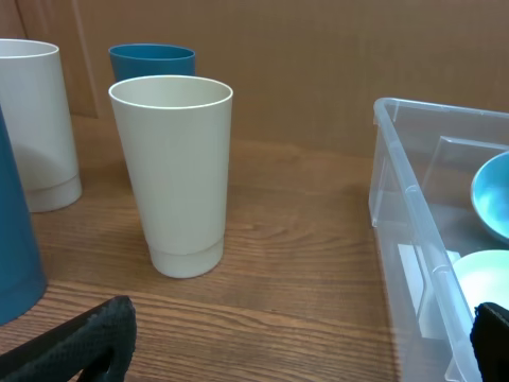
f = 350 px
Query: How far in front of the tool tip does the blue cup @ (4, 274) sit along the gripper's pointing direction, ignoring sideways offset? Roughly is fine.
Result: Something like 13cm.
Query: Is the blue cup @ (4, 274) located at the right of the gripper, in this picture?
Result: nope
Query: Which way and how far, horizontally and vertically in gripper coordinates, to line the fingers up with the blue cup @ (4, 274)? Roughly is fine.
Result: You'd move 22cm left and 9cm down.
